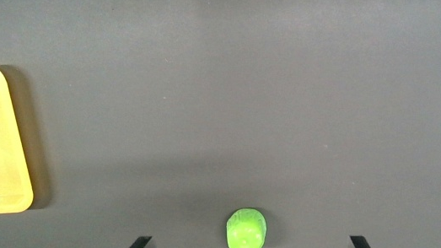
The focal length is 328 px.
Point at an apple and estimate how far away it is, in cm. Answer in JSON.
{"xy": [246, 234], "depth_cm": 54.9}
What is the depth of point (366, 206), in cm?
60.5
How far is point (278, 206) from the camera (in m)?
0.606
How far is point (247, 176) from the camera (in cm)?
59.4
